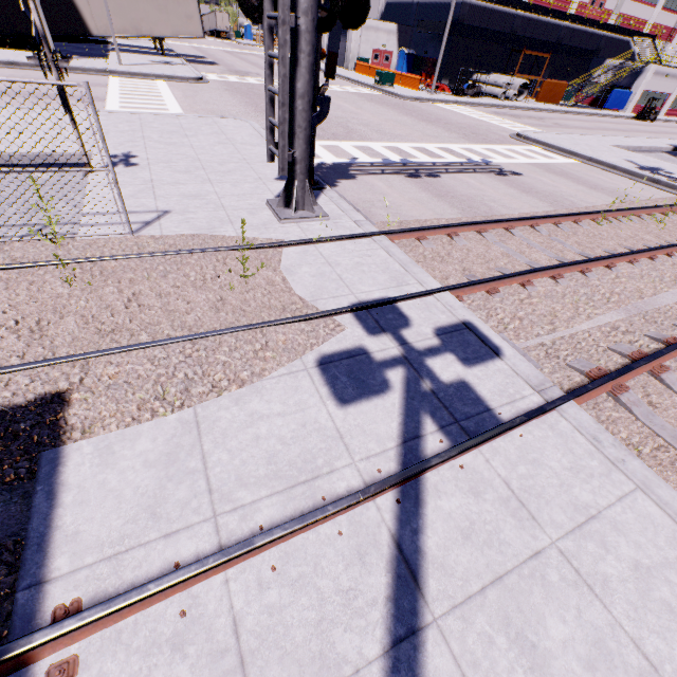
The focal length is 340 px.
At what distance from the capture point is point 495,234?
814cm

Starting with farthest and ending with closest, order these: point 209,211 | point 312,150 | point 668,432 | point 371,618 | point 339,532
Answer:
point 312,150
point 209,211
point 668,432
point 339,532
point 371,618

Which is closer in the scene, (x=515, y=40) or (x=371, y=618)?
(x=371, y=618)

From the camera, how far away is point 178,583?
7.32 ft

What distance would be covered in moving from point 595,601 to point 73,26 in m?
39.6

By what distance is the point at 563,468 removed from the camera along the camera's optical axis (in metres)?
3.38

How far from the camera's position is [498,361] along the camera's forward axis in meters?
4.47

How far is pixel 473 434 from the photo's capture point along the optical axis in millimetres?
3555

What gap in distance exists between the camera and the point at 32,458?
2.85 meters

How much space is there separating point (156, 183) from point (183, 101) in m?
12.5

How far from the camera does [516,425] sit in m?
3.57

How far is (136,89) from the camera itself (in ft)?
57.0

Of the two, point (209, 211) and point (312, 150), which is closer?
point (209, 211)

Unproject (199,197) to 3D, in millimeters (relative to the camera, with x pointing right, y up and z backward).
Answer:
(-3018, 3064, -7344)

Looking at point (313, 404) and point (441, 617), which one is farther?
point (313, 404)

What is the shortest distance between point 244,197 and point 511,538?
7.71m

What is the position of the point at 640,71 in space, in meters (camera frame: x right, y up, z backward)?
(37.05, 32.77, -41.53)

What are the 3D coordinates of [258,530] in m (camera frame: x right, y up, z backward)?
(-0.62, -1.50, -2.64)

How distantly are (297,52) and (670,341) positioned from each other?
754 cm

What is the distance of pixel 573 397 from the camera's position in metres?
3.97

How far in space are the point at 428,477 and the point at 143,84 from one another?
2484 cm

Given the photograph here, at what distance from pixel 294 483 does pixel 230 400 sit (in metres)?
1.12

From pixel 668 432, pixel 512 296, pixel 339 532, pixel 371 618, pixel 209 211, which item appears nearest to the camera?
pixel 371 618
